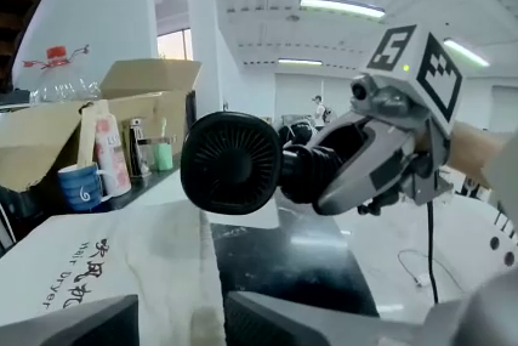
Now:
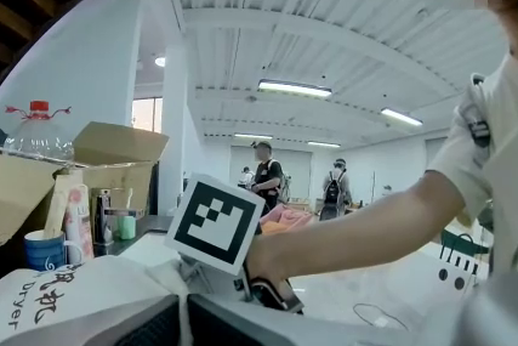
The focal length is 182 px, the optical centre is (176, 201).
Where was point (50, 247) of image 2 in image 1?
[83, 176]
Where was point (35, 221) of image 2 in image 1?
[68, 158]
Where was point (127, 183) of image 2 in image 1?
[160, 114]
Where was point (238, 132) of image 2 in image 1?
[282, 58]
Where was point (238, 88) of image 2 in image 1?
[276, 7]
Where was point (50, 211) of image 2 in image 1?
[80, 146]
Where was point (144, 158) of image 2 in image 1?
[177, 87]
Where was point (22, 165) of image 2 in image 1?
[47, 109]
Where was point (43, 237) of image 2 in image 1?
[75, 169]
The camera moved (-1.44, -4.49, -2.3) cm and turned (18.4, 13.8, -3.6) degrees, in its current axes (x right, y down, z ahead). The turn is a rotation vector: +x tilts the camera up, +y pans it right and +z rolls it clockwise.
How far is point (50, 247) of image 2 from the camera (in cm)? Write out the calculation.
In image 1: (83, 176)
Lens distortion: too large to triangulate
Depth by eye ≈ 27.4 cm
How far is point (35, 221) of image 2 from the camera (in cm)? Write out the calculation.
In image 1: (68, 158)
Lens distortion: too large to triangulate
Depth by eye ≈ 33.6 cm
